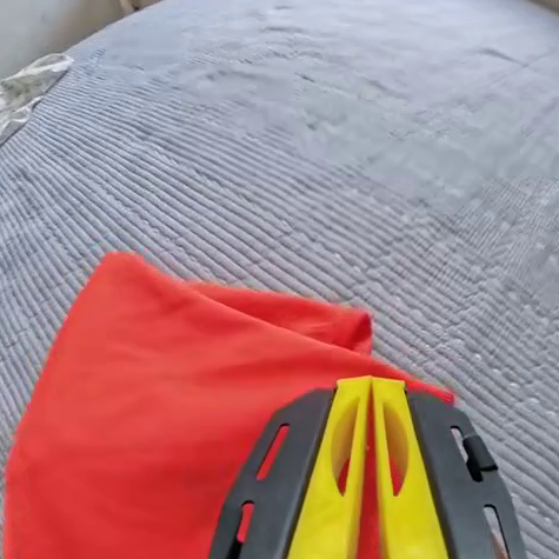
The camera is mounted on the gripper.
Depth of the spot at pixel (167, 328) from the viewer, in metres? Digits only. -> 0.213
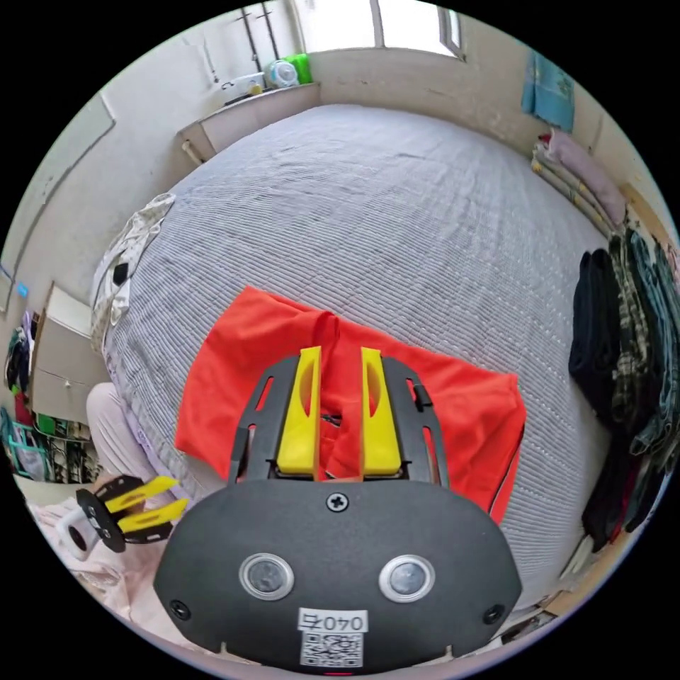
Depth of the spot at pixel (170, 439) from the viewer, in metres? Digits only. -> 0.241
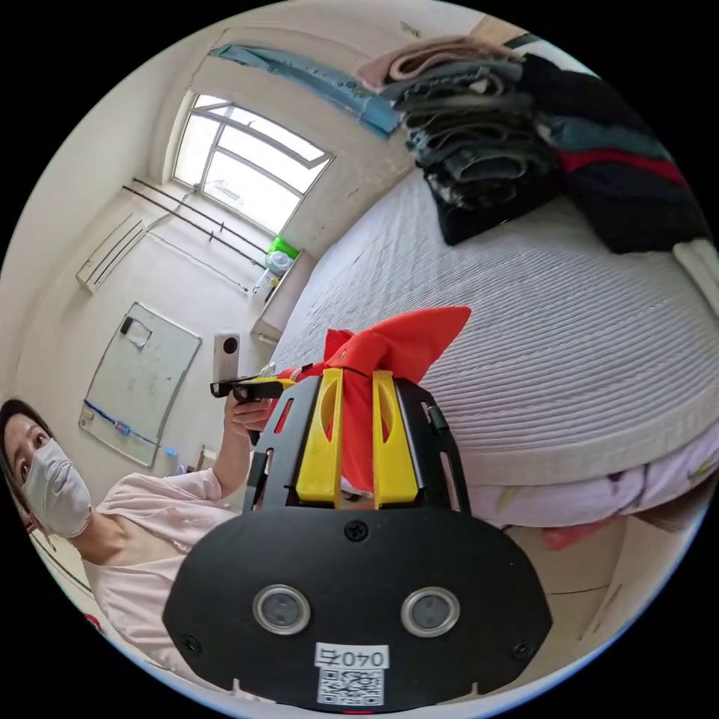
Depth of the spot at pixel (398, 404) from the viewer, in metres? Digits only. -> 0.092
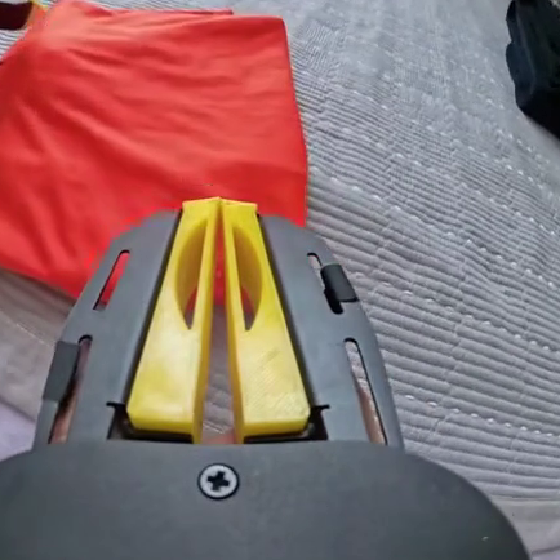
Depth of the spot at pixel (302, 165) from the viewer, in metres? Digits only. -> 0.231
